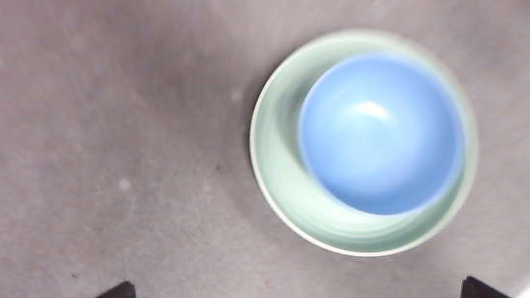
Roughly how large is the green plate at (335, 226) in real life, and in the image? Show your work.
Actual size ≈ 20.2 cm
Edges: (282, 63), (445, 225)
Size in the image = √((445 − 282)² + (225 − 63)²) = 230 px
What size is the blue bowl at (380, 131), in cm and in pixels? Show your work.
Actual size ≈ 13.5 cm
Edges: (298, 133), (463, 133)
Size in the image = 463 − 298 = 165 px
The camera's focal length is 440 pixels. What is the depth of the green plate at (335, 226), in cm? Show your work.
Distance = focal length × actual size ÷ size in the image = 440 × 20.2 ÷ 230 = 38.6 cm
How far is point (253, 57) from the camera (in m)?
0.416
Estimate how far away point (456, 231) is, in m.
0.409
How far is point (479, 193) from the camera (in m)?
0.419
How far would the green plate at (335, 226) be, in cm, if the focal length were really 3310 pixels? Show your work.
Distance = focal length × actual size ÷ size in the image = 3310 × 20.2 ÷ 230 = 290.7 cm
